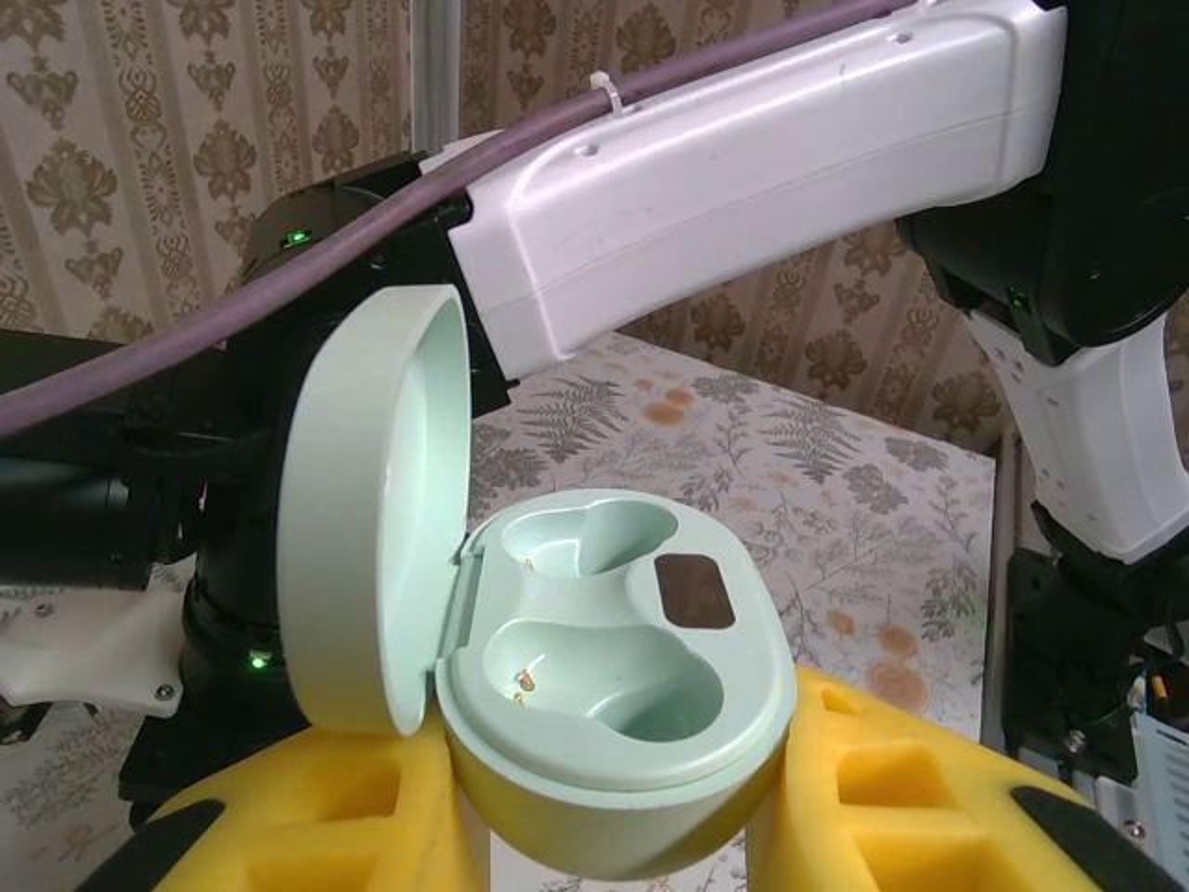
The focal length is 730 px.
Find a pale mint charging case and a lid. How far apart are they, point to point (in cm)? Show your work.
Pale mint charging case: at (604, 753), depth ≈ 6.6 cm
Lid: at (378, 454), depth ≈ 5.5 cm
Difference in the image plane ≈ 3.3 cm
Depth difference = 6.6 − 5.5 = 1.1 cm
Distance = √(difference in the image plane² + depth difference²) = √(3.3² + 1.1²) = 3.5 cm
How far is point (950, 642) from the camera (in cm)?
49.8
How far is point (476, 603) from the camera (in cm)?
8.7
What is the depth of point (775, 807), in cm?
6.6
